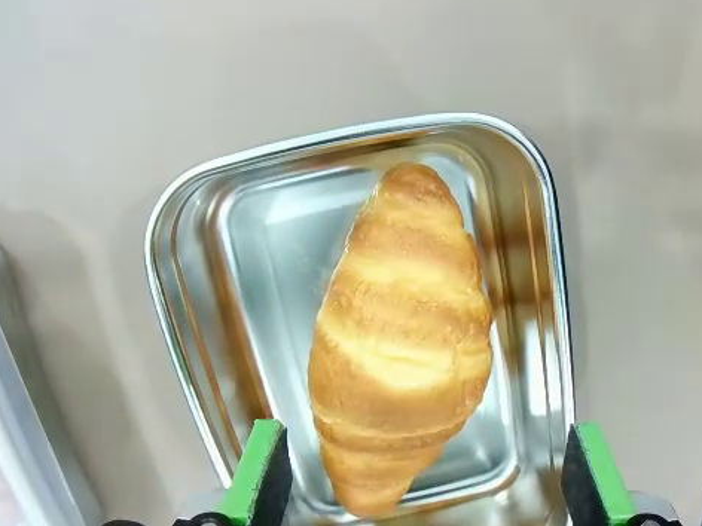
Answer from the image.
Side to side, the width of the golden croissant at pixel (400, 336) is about 6.5cm.
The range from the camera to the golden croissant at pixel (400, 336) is 17.6cm.
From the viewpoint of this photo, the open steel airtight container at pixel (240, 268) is 20.5cm away.
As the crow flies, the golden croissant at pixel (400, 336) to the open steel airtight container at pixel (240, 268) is 7.6cm.
